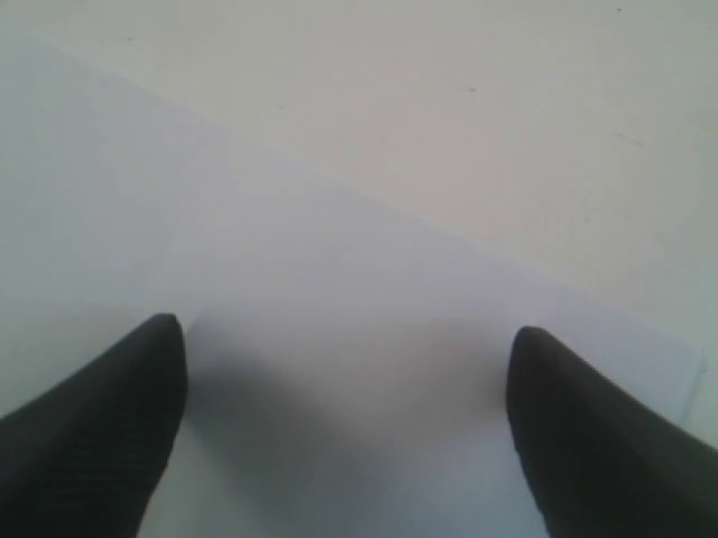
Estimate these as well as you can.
Point column 461, row 443 has a depth from the camera of 5.2 inches.
Of point column 75, row 522 and point column 634, row 200, the one in front from the camera's view is point column 75, row 522.
Point column 634, row 200 and point column 461, row 443 are 3.0 inches apart.
